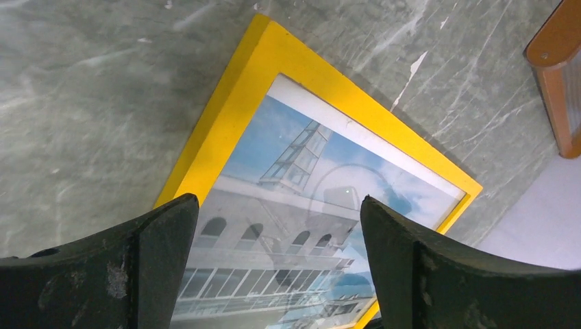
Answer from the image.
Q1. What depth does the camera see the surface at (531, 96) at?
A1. approximately 15.8 inches

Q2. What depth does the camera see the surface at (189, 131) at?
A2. approximately 7.1 inches

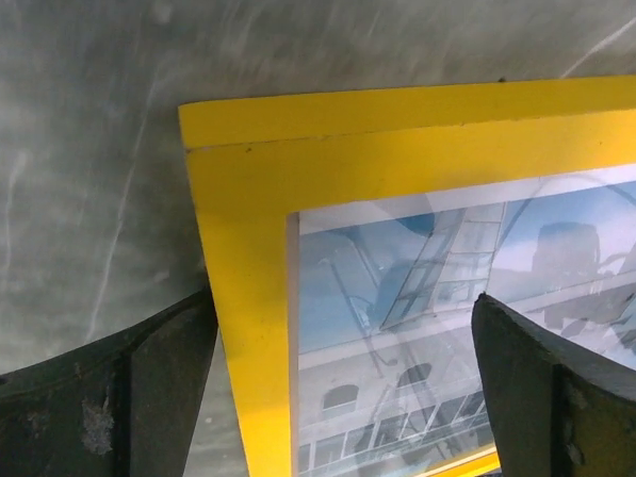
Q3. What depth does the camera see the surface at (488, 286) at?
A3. approximately 7.4 inches

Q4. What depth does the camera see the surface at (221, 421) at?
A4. approximately 8.5 inches

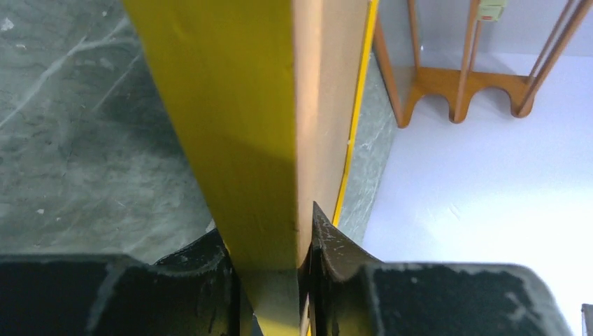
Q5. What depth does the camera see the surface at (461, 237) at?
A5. approximately 30.1 inches

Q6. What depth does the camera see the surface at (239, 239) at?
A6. approximately 3.1 inches

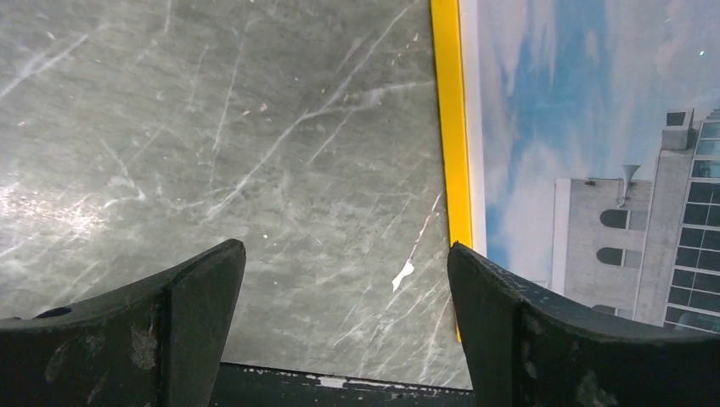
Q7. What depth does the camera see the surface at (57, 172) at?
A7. approximately 8.9 inches

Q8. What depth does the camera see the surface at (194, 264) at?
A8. approximately 4.4 inches

